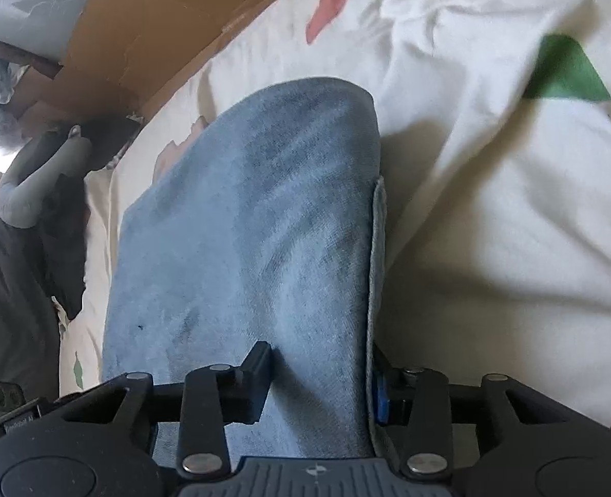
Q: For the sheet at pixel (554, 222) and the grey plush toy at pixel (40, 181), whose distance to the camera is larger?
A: The grey plush toy.
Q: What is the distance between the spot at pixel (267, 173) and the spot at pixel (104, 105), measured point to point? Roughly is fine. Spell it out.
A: Seven hundred fifty-five millimetres.
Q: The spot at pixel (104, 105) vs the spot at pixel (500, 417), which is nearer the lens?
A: The spot at pixel (500, 417).
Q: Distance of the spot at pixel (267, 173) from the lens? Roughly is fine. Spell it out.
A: One hundred fifty-four millimetres.
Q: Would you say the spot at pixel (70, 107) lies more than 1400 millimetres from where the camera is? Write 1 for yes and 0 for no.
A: 0
